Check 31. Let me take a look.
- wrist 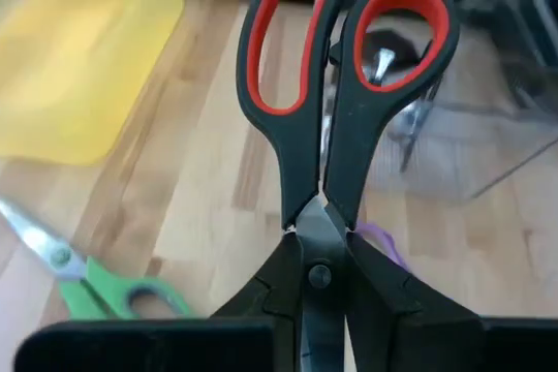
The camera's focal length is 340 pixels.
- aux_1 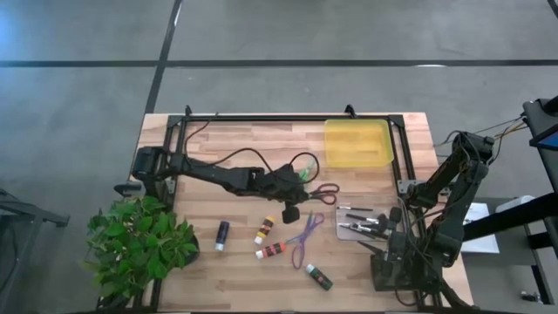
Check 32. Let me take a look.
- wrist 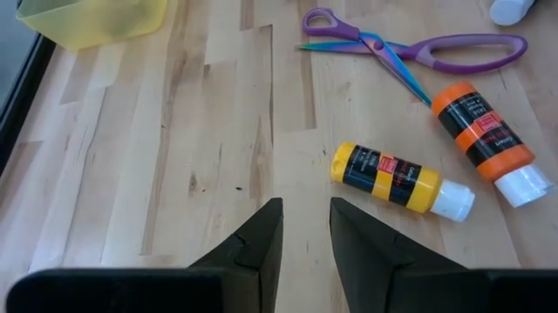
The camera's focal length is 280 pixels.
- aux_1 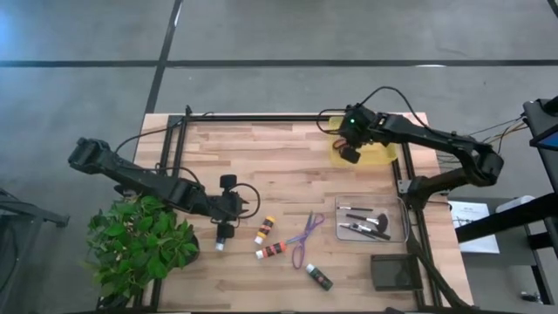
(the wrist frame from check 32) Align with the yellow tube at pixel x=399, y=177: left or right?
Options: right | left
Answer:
right
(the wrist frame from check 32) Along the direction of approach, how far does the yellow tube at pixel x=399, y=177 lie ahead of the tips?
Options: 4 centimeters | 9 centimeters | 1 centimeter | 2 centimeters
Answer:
9 centimeters
